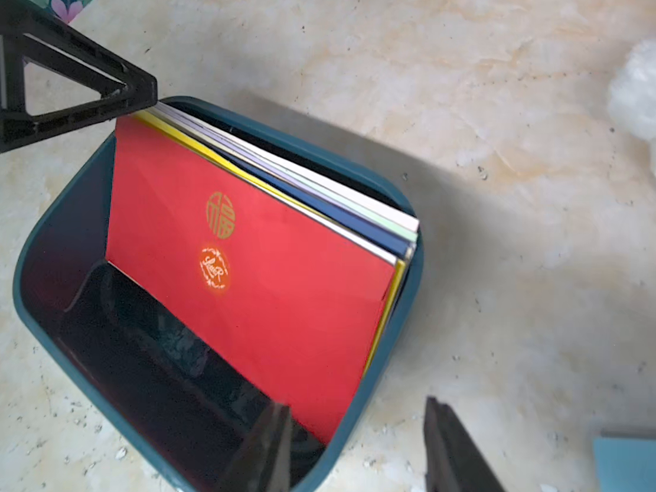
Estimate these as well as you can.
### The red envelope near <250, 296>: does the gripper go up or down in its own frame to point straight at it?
Move down.

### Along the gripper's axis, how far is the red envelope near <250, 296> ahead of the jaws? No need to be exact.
Roughly 11cm ahead of the tips.

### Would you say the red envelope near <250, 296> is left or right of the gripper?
My answer: left.

